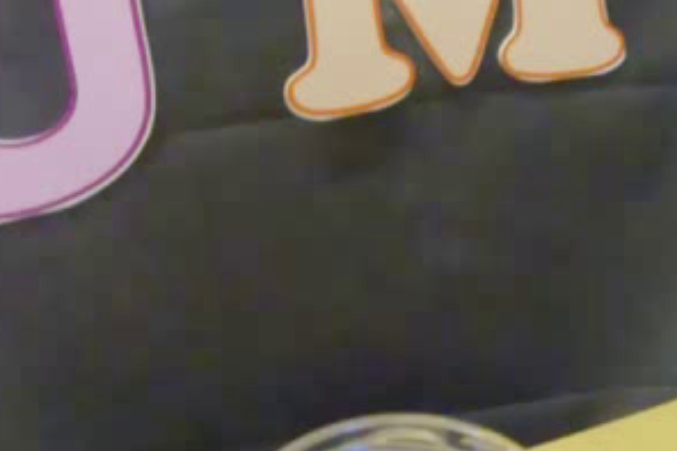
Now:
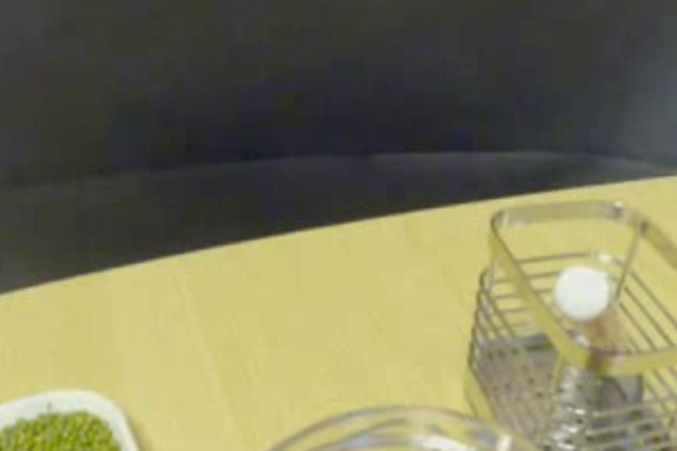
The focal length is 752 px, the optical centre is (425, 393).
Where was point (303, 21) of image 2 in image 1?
[366, 317]
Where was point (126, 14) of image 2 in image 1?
[234, 324]
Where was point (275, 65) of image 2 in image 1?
[351, 353]
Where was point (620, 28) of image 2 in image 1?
[615, 277]
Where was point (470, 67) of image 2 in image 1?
[501, 333]
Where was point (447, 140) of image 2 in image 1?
[493, 392]
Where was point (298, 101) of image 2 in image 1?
[373, 378]
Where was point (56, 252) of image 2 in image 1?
out of view
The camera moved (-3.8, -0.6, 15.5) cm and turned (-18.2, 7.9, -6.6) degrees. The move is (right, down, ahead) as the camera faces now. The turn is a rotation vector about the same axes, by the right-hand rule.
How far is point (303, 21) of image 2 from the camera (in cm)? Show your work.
Same point in image 1: (366, 317)
Lens distortion: too large to triangulate
Depth ≈ 44.3 cm
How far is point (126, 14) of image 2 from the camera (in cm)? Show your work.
Same point in image 1: (234, 324)
Lens distortion: too large to triangulate
Depth ≈ 39.0 cm
